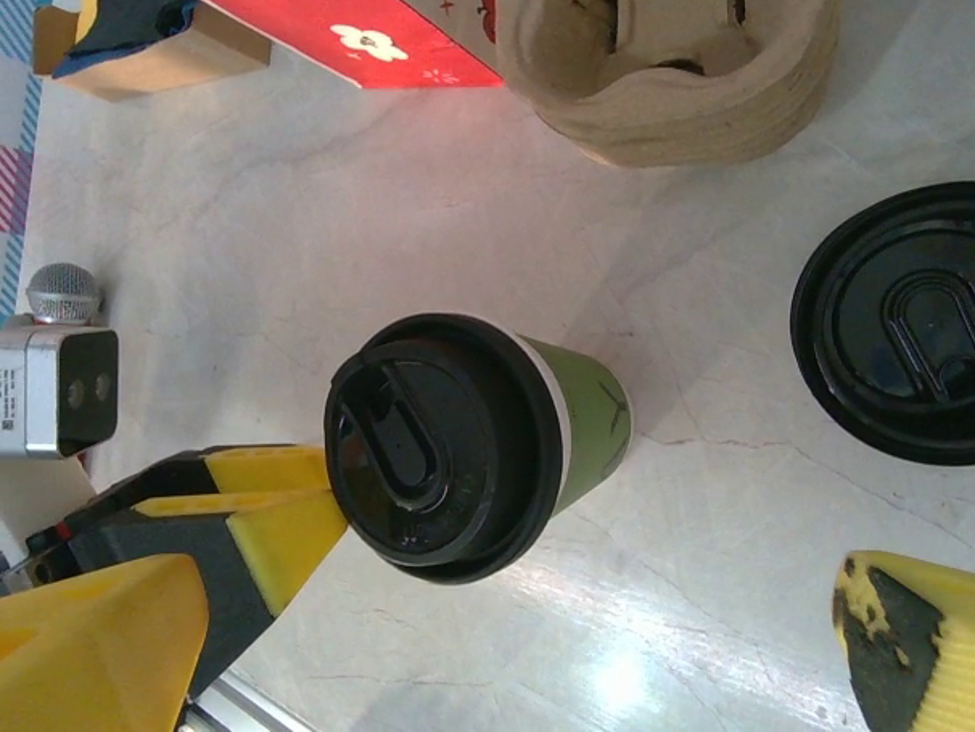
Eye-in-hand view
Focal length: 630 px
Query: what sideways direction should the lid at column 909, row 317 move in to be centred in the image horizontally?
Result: left
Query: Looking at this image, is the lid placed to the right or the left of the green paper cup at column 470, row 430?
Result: right
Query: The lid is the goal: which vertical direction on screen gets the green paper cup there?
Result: up
